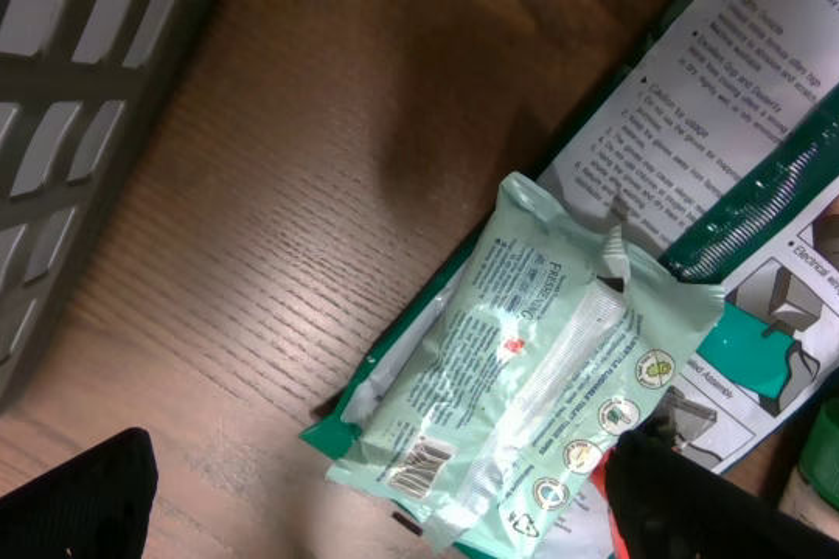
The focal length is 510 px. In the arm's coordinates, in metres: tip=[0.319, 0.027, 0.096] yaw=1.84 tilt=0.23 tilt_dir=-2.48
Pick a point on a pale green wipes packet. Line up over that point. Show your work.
Pale green wipes packet: at (550, 354)
Spot straight below the gripper: (398, 299)
Error right in the image ~ 0.051 m
Error up in the image ~ -0.007 m
Image right, in the arm's axes = (cos(yaw), sin(yaw)) = (cos(1.84), sin(1.84)) = (-0.266, 0.964)
Image up, in the arm's axes = (-sin(yaw), cos(yaw)) = (-0.964, -0.266)
Move = error right * image right + error up * image up = 0.051 * (-0.266, 0.964) + (-0.007) * (-0.964, -0.266) = (-0.007, 0.051) m
Target = tip + move = (0.319, 0.027) + (-0.007, 0.051) = (0.312, 0.078) m
Length of the move = sqrt((-0.007)**2 + 0.051**2) = 0.051 m
Lined up already (within 0.02 m)? 0.051 >= 0.02, so no
